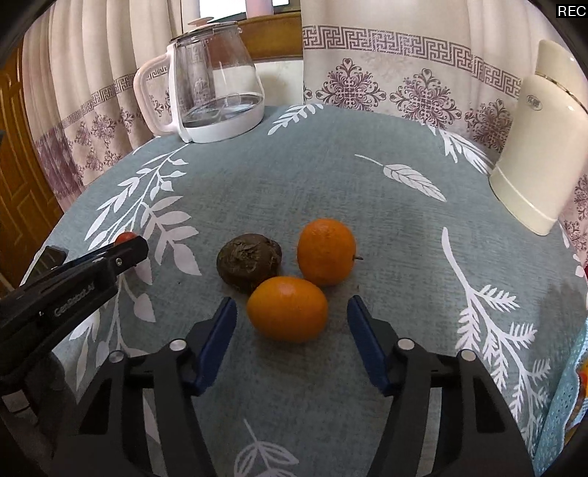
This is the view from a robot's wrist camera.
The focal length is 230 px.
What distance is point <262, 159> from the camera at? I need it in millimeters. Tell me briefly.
244 millimetres or so.
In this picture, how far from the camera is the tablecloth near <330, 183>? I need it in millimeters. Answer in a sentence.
The camera is 204 millimetres from the tablecloth near <330, 183>.
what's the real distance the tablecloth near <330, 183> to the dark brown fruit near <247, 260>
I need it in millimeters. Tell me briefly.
Estimated: 116 millimetres.
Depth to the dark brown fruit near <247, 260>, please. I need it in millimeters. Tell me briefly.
132 millimetres from the camera.
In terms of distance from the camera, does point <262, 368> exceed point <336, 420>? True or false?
True
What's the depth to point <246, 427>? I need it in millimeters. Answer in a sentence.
The camera is 85 millimetres from point <246, 427>.
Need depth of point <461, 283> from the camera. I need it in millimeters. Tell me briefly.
About 127 millimetres.
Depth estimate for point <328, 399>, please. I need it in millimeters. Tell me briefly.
Depth: 95 millimetres.
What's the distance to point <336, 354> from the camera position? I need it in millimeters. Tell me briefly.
About 111 millimetres from the camera.
